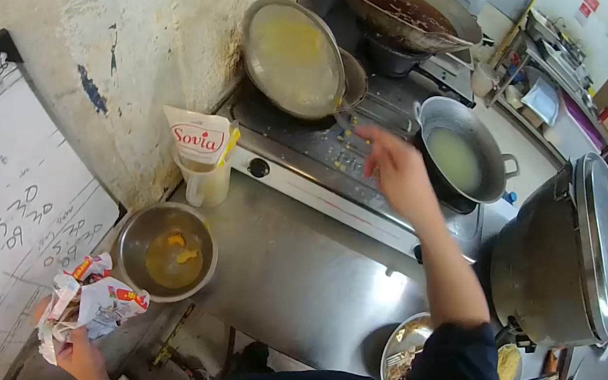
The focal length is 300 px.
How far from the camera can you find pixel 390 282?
667mm

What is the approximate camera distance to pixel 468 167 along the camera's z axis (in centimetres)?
63.0

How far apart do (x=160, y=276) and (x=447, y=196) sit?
26.07 inches

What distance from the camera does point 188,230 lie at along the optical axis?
0.607 metres

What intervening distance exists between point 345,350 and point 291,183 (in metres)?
0.401

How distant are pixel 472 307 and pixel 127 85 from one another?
53.1 centimetres

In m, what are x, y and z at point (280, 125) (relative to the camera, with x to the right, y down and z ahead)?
(-0.052, -0.146, 0.664)

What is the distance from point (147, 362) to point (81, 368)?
1049 millimetres

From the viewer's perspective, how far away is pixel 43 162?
0.768 feet

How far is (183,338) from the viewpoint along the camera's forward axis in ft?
3.578

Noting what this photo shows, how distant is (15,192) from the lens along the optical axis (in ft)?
0.680

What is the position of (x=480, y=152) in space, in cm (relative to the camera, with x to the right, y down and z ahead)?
(45.8, -8.7, 66.5)

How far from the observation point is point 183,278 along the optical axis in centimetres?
56.0

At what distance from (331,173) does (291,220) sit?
14.4 centimetres

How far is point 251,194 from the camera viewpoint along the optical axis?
69.2cm

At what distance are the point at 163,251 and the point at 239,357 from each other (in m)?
0.849

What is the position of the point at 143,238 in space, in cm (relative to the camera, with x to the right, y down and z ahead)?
(-34.4, 11.0, 57.5)

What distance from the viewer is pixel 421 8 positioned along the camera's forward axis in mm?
873
